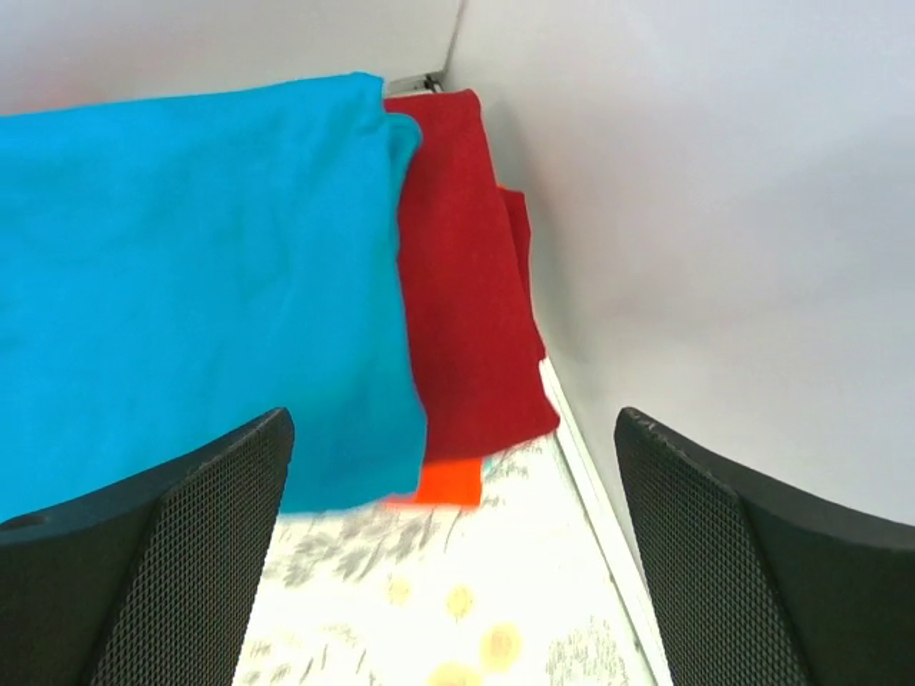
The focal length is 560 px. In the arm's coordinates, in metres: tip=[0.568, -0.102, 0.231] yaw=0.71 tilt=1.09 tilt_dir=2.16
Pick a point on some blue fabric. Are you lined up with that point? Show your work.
Blue fabric: at (198, 243)
Spot straight below the gripper: (404, 440)
Error right in the picture ≈ -0.099 m
Error up in the picture ≈ 0.093 m
Picture right, in the arm's axes = (cos(yaw), sin(yaw)) = (cos(0.71), sin(0.71)) = (0.758, 0.652)
Picture up, in the arm's axes = (-sin(yaw), cos(yaw)) = (-0.652, 0.758)
Move = error right × picture right + error up × picture up = -0.099 × (0.758, 0.652) + 0.093 × (-0.652, 0.758) = (-0.136, 0.006) m
Goal = tip + move = (0.568, -0.102) + (-0.136, 0.006) = (0.432, -0.096) m
Length of the move = √((-0.136)² + 0.006²) = 0.136 m
Lined up (within 0.02 m)? 0.136 ≥ 0.02, so no
